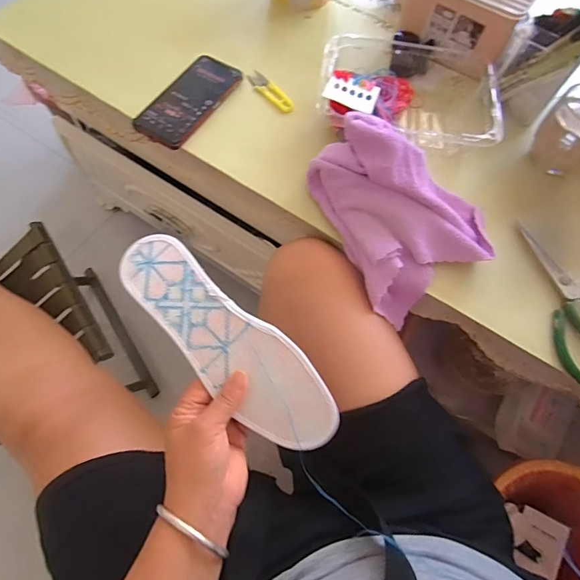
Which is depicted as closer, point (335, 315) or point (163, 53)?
point (335, 315)

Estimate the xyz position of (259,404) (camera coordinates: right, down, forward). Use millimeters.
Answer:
(-28, 102, 373)

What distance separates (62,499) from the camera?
17.99 inches

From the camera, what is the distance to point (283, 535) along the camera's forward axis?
1.309ft

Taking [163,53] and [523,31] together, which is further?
[163,53]

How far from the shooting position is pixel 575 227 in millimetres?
524

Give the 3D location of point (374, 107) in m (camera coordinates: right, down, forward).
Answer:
(0.107, -0.233, 0.495)

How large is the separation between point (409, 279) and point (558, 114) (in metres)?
0.272

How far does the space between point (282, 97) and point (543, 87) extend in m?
0.341

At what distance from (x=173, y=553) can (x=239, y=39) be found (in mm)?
688

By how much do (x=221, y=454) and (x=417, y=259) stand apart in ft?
0.925

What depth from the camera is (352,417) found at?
0.418 metres

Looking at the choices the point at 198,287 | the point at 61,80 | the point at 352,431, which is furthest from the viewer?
the point at 61,80

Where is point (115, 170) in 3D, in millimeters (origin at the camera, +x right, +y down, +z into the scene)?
(-338, -234, 760)

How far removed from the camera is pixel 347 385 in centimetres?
42.1

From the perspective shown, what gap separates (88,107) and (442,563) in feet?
2.259

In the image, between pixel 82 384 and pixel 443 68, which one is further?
pixel 443 68

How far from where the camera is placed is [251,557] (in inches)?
15.09

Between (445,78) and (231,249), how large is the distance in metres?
0.449

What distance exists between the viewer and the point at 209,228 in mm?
721

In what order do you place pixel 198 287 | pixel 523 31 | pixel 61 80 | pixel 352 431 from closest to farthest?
1. pixel 198 287
2. pixel 352 431
3. pixel 523 31
4. pixel 61 80

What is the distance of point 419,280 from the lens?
0.453 m

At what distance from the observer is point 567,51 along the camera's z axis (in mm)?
459
